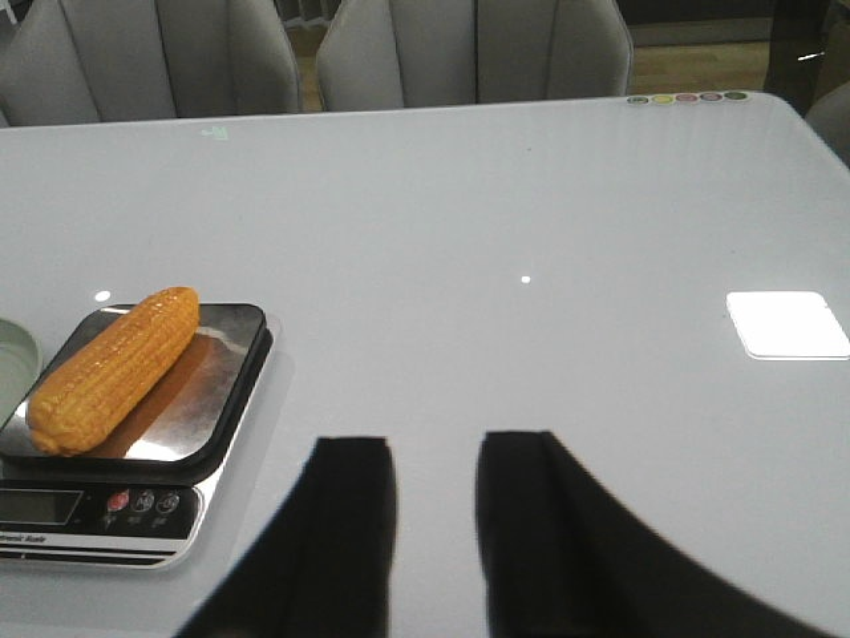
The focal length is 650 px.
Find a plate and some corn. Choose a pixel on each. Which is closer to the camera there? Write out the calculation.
Plate: pixel (19, 346), depth ≈ 49.8 cm
Corn: pixel (93, 391), depth ≈ 36.6 cm
Depths: 36.6 < 49.8
Closer to the camera: corn
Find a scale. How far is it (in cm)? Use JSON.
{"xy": [125, 504], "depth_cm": 36.3}
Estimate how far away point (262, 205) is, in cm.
67.5
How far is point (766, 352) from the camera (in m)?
0.444
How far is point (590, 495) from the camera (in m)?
0.094
